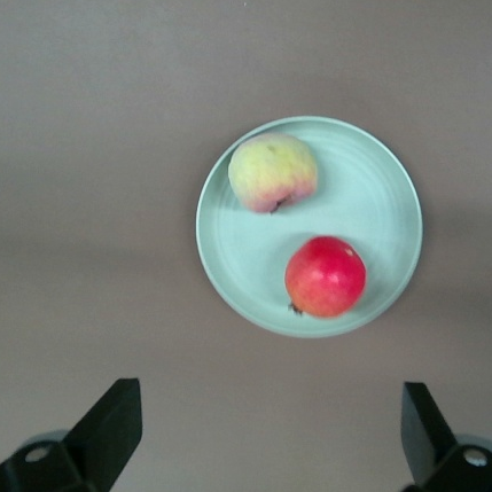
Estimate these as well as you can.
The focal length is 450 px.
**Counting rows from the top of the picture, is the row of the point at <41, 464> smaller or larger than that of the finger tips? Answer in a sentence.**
The row number is larger for the point at <41, 464>.

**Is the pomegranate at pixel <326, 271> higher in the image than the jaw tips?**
Yes.

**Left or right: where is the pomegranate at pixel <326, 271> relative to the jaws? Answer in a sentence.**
For alignment with the pomegranate at pixel <326, 271>, the direction of travel is right.

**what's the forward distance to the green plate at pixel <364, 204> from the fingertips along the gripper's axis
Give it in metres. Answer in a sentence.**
The axial distance from the jaws to the green plate at pixel <364, 204> is 0.299 metres.

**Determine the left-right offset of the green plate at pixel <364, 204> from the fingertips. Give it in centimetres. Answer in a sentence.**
The left/right gap between the gripper fingers and the green plate at pixel <364, 204> measures 7.5 centimetres right.

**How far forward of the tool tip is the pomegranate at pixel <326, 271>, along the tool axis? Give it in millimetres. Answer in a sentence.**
The gripper's remaining advance to be level with the pomegranate at pixel <326, 271> is 238 millimetres.

